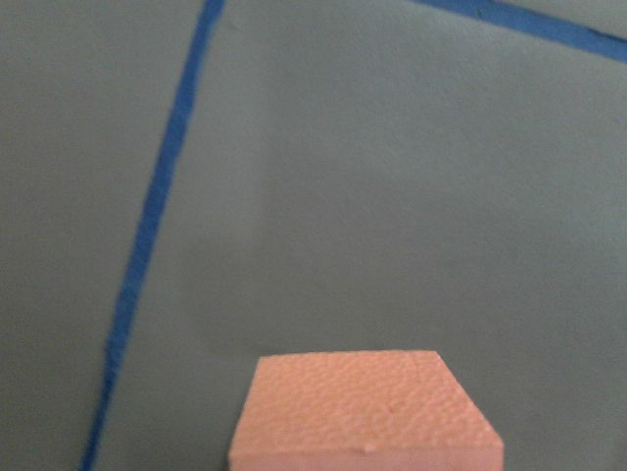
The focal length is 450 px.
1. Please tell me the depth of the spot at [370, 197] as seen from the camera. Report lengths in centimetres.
20.4 centimeters.
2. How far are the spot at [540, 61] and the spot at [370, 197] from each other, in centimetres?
~9.5 centimeters
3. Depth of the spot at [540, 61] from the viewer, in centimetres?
The camera is 19.8 centimeters from the spot at [540, 61].
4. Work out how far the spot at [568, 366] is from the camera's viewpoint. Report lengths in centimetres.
It's 20.0 centimeters away.
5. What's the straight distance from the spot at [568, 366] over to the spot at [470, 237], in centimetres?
7.1 centimeters or so.
